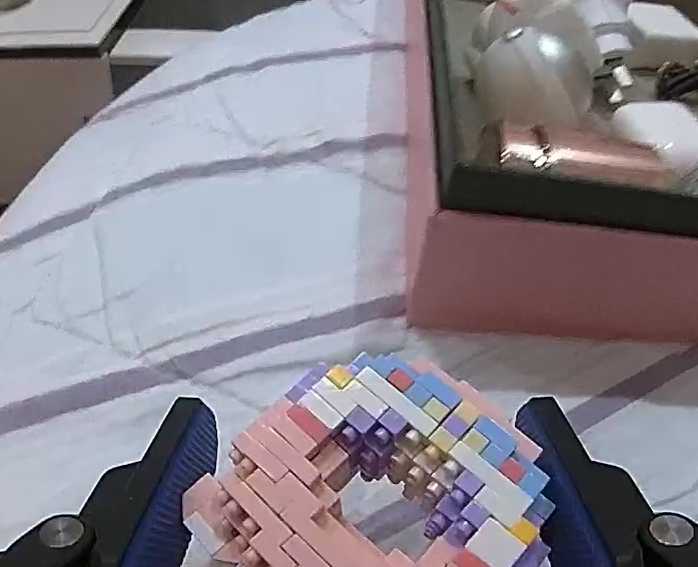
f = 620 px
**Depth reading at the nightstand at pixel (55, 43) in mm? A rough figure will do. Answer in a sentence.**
It's roughly 773 millimeters from the lens.

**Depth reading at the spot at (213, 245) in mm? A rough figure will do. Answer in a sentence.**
It's roughly 187 millimeters from the lens.

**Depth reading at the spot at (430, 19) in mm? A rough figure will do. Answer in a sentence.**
It's roughly 190 millimeters from the lens.

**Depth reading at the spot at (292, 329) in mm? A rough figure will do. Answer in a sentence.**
It's roughly 171 millimeters from the lens.

